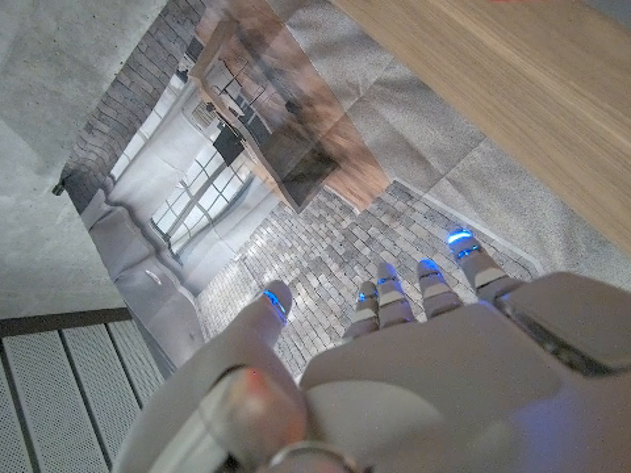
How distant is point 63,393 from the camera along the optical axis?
1.16 m

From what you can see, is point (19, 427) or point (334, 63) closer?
point (334, 63)

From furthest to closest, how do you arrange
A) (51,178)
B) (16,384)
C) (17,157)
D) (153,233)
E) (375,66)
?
(16,384), (51,178), (17,157), (153,233), (375,66)

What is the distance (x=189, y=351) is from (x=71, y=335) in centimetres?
107.5

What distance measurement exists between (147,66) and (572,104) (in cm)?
89.3

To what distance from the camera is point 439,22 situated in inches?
13.93

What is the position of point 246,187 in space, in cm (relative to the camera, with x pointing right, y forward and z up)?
(-15.3, 66.1, 10.0)

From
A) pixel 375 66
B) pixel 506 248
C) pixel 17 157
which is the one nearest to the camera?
pixel 506 248

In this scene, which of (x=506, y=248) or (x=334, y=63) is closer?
(x=506, y=248)

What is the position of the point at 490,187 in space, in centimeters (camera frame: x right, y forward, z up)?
(28.3, 46.8, 7.2)

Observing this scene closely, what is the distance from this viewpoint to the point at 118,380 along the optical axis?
1.35 metres

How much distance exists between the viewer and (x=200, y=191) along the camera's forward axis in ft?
2.35

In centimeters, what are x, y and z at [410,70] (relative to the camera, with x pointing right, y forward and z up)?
(16.5, 51.2, 26.2)

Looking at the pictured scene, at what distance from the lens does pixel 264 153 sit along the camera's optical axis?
648 millimetres

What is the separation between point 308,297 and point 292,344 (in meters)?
0.10

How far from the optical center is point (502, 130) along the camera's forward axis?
0.40m

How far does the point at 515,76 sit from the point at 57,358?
5.664ft

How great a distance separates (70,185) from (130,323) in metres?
0.94

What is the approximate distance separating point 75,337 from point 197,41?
1352 millimetres

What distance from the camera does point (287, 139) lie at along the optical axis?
628mm

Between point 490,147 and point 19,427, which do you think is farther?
point 19,427

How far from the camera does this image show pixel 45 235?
1065 mm

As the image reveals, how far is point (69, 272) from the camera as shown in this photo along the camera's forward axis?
1.26 meters
